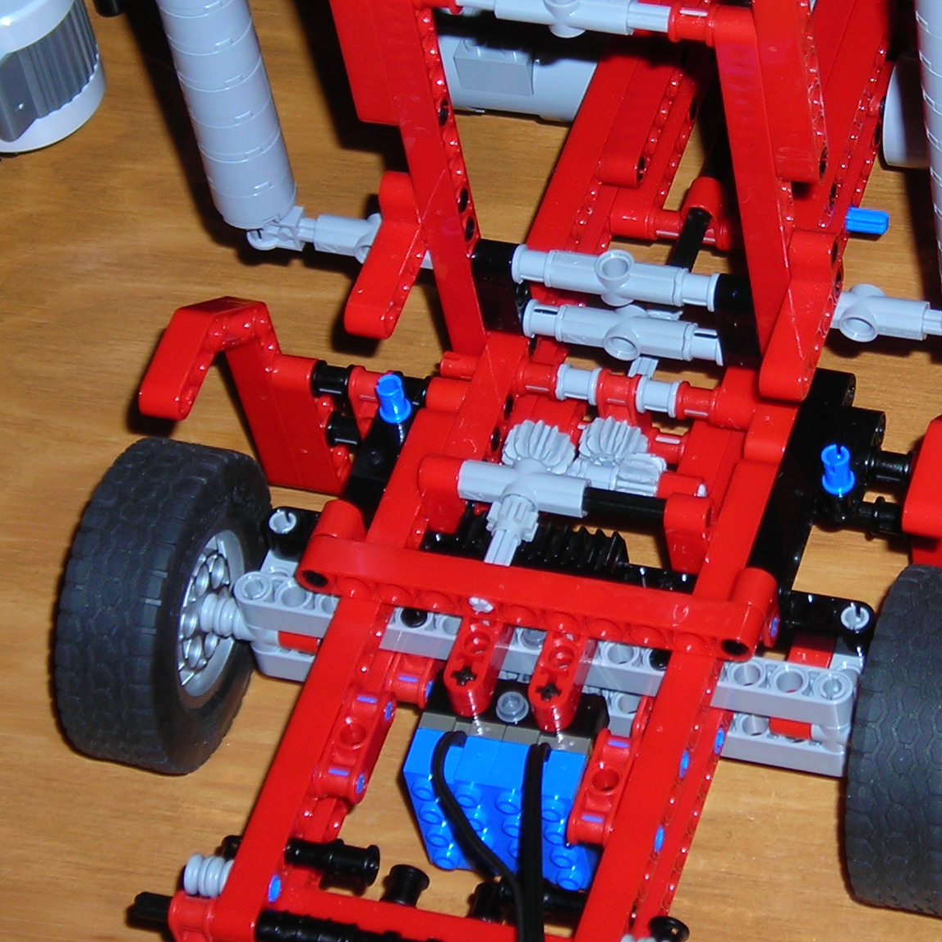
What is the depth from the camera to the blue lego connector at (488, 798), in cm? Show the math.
Opposite edges: (417, 822), (598, 852)
True span parallel to the image plane ≈ 3.4 cm
Span in the image = √((598 - 417)² + (852 - 822)²) = 183 px
Focal length ≈ 4000 px
Distance = focal length · true span / span in the image = 4000 · 3.4 / 183 = 74.3 cm
